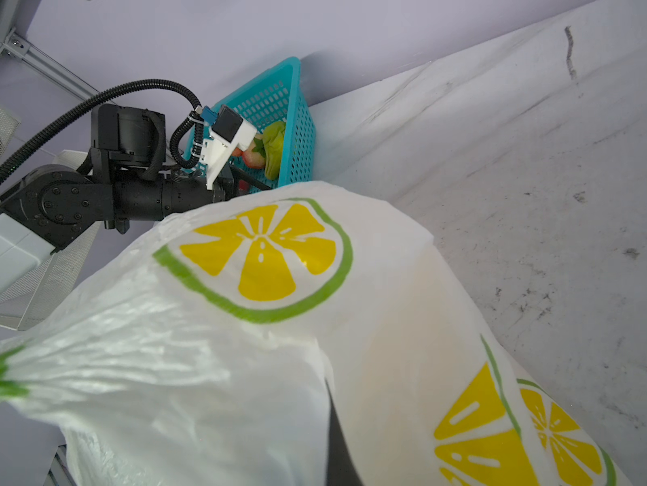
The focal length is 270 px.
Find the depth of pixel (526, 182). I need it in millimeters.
approx. 287 millimeters
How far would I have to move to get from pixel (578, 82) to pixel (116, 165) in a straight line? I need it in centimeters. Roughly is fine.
approx. 49 centimeters
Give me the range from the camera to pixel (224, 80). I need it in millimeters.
approx. 520 millimeters
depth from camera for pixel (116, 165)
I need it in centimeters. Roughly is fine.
approx. 28 centimeters
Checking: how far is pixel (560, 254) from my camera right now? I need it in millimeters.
approx. 256 millimeters
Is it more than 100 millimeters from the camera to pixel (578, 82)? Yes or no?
yes
